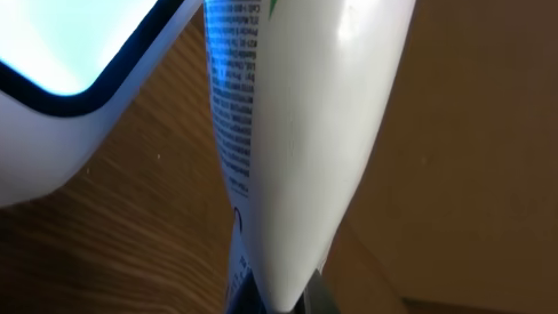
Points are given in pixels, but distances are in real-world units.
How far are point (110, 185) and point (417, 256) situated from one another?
1.556ft

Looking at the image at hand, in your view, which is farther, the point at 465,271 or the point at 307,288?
the point at 465,271

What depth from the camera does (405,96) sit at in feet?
0.908

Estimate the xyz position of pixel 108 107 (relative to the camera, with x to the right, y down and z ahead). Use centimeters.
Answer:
(-5.2, -1.5, 11.3)

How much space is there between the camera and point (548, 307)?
1.979ft

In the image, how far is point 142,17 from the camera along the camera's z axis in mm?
115

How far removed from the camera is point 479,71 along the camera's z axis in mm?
242

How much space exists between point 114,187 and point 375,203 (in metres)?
0.316

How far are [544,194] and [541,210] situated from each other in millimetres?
34

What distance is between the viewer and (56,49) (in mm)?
101

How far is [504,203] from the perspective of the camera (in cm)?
36.6

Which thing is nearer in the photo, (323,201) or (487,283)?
(323,201)

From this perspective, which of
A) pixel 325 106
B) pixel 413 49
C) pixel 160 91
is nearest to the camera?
pixel 325 106

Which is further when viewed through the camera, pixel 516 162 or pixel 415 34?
pixel 516 162

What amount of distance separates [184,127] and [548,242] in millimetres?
420

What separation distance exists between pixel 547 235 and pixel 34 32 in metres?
0.483

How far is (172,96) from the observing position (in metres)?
0.226

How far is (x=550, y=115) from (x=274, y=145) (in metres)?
0.265

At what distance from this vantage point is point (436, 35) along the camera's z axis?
0.227m

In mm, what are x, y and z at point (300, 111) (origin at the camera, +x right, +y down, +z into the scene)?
(4, -9, 70)

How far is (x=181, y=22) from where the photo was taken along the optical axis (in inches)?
4.94

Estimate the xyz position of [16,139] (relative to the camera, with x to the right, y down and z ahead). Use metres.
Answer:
(-0.071, -0.005, 0.100)

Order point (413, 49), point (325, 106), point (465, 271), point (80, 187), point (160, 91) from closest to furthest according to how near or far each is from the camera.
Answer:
point (325, 106) < point (80, 187) < point (160, 91) < point (413, 49) < point (465, 271)
